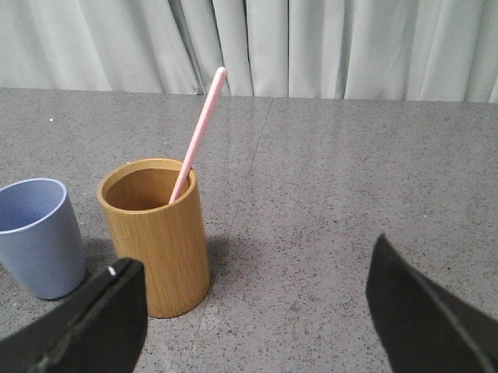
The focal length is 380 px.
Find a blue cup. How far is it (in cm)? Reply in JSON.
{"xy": [42, 252], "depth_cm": 34.4}
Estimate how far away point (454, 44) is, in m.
0.655
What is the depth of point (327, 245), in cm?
43.3
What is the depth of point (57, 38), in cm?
79.6
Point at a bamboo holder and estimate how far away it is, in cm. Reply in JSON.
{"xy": [158, 233], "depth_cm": 30.6}
